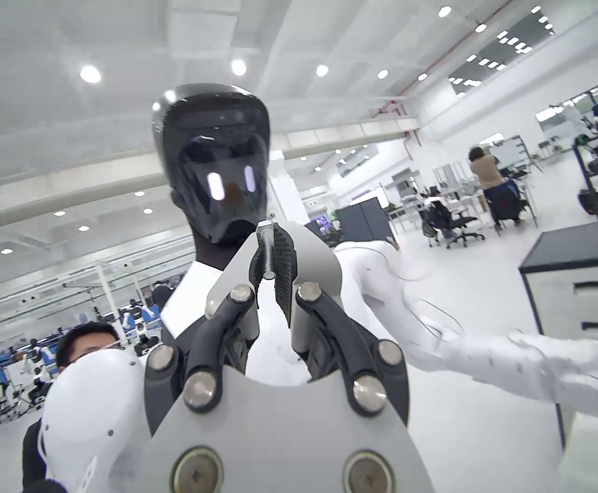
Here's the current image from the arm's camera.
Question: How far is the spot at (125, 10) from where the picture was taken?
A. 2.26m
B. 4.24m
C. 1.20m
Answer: A

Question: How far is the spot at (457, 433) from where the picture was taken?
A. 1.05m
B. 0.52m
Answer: A

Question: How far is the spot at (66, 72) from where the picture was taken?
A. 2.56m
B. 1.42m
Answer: A

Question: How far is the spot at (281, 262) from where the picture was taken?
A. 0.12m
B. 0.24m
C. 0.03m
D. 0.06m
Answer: A

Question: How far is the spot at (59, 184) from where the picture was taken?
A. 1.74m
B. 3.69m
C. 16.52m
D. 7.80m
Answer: B

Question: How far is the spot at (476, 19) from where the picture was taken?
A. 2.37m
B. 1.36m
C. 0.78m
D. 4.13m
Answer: D

